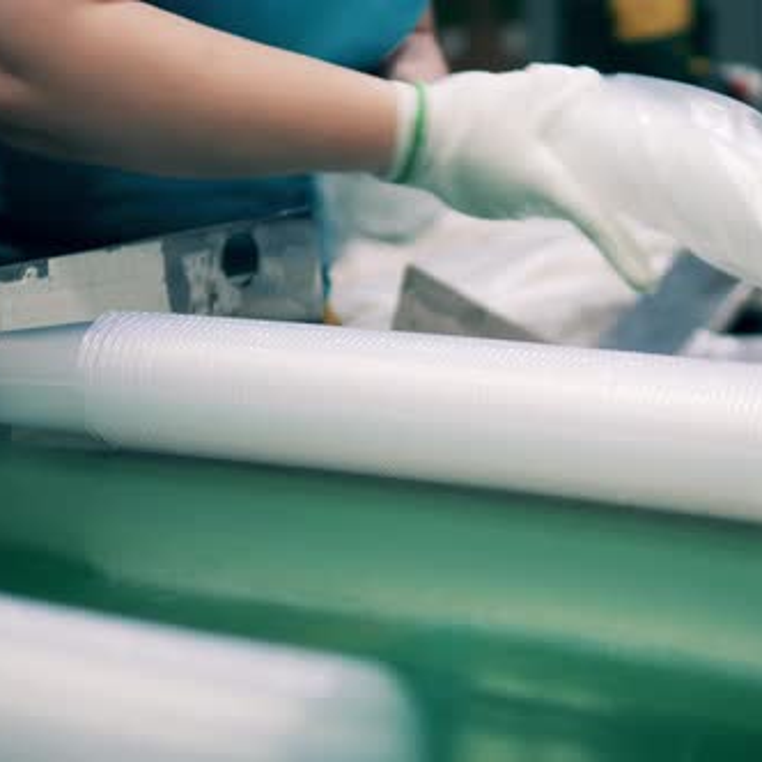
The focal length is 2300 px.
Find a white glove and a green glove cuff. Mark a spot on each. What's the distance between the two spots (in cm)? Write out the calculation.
White glove: pixel (508, 154), depth ≈ 115.0 cm
Green glove cuff: pixel (416, 136), depth ≈ 115.6 cm
Offset in the image plane ≈ 4.7 cm
Depth offset = 115.6 − 115.0 = 0.6 cm
Distance = √(offset in the image plane² + depth offset²) = √(4.7² + 0.6²) = 4.7 cm
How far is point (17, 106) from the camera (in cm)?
112.0
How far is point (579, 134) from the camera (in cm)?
115.0
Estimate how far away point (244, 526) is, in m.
1.004
